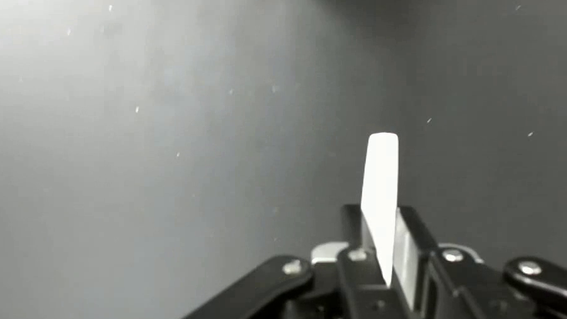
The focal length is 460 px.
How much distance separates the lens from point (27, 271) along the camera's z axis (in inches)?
11.57

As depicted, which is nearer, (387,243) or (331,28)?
(387,243)

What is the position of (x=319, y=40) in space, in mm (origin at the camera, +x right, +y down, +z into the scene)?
(24, -78, 305)

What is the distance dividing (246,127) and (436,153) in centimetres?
12.6

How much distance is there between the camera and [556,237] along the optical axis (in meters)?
0.303

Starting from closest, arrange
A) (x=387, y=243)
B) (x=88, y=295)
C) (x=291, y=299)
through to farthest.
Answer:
1. (x=291, y=299)
2. (x=387, y=243)
3. (x=88, y=295)

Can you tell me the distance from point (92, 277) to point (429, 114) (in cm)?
24.2

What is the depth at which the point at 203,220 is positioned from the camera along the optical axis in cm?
29.8

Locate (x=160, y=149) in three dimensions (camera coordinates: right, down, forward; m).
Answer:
(-0.079, -0.006, 0.300)

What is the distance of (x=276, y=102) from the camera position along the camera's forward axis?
0.302 metres

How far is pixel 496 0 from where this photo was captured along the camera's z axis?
0.308 metres

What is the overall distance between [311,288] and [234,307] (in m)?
0.024

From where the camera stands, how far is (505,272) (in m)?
0.119

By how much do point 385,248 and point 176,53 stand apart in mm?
208

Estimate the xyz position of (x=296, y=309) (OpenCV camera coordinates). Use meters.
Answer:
(0.003, 0.038, 0.116)

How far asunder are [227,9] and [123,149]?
0.112 meters

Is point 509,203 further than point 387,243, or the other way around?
point 509,203

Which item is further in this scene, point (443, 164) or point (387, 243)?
point (443, 164)

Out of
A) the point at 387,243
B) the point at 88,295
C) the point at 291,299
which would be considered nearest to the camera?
the point at 291,299

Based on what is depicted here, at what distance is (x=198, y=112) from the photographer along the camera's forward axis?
30.1cm

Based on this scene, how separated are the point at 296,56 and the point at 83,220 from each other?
17.2cm

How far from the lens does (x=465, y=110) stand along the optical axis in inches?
11.99

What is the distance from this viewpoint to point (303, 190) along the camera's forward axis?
30.0 centimetres
